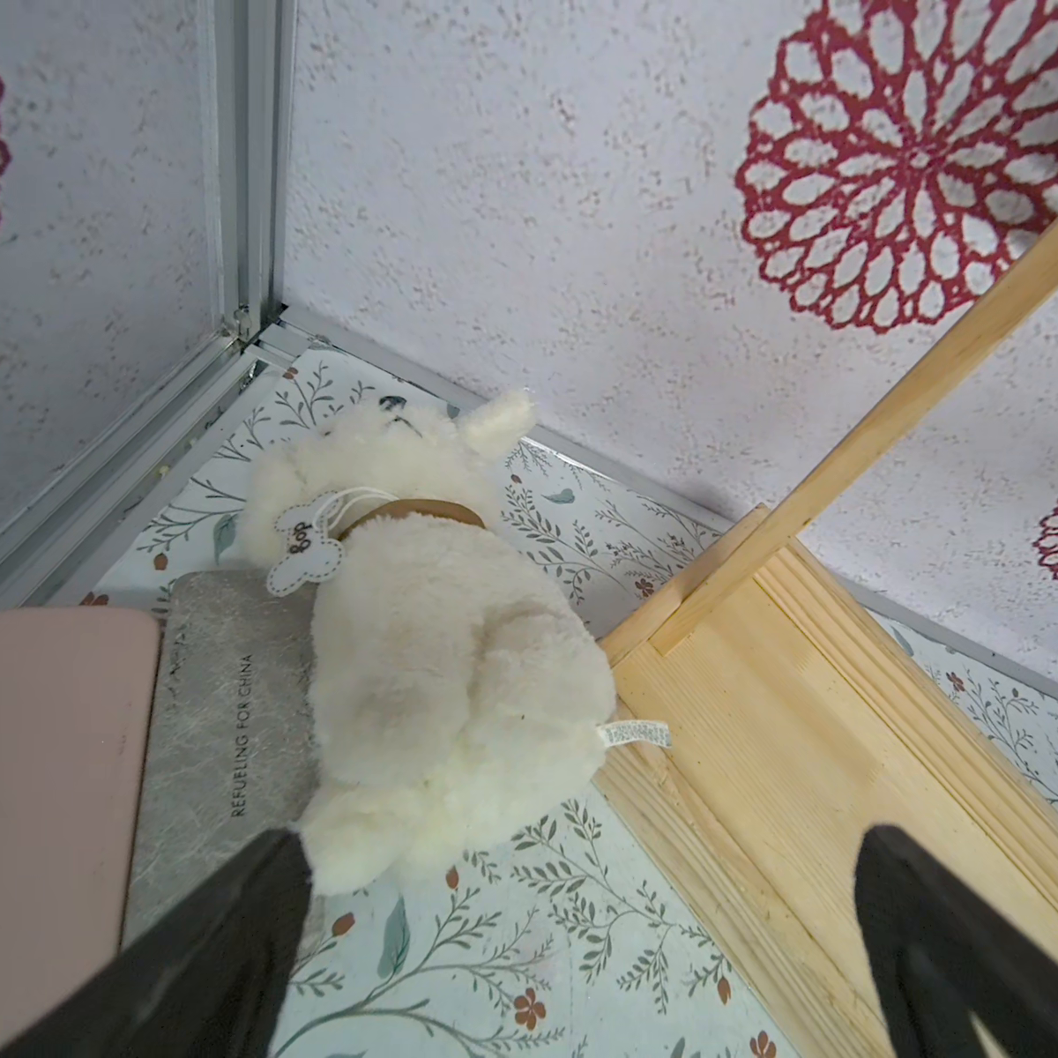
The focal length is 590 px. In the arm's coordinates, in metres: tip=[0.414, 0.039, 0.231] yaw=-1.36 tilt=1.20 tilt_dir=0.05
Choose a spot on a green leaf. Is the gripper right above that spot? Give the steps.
Green leaf: pixel (393, 953)
Spot straight below the gripper: (389, 983)
Offset right in the image ≈ 0.000 m
Offset up in the image ≈ 0.010 m
Image right, in the arm's axes = (cos(yaw), sin(yaw)) = (cos(-1.36), sin(-1.36)) = (0.209, -0.978)
Image up, in the arm's axes = (-sin(yaw), cos(yaw)) = (0.978, 0.209)
Move = offset right × image right + offset up × image up = 0.000 × (0.209, -0.978) + 0.010 × (0.978, 0.209) = (0.010, 0.002) m
New position = tip + move = (0.414, 0.039) + (0.010, 0.002) = (0.424, 0.041) m
Distance to move = √(0.010² + 0.002²) = 0.010 m
Lined up (within 0.02 m)? 0.010 < 0.02, so yes
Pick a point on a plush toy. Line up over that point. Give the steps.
Plush toy: pixel (464, 685)
Spot straight below the gripper: (389, 983)
Offset right in the image ≈ -0.006 m, ignoring height (the point only appears right of the landing spot because of the viewpoint)
Offset up in the image ≈ 0.076 m
Image right, in the arm's axes = (cos(yaw), sin(yaw)) = (cos(-1.36), sin(-1.36)) = (0.209, -0.978)
Image up, in the arm's axes = (-sin(yaw), cos(yaw)) = (0.978, 0.209)
Move = offset right × image right + offset up × image up = -0.006 × (0.209, -0.978) + 0.076 × (0.978, 0.209) = (0.073, 0.022) m
New position = tip + move = (0.414, 0.039) + (0.073, 0.022) = (0.487, 0.061) m
Distance to move = √(0.073² + 0.022²) = 0.076 m
Already lined up (within 0.02 m)? 0.076 ≥ 0.02, so no
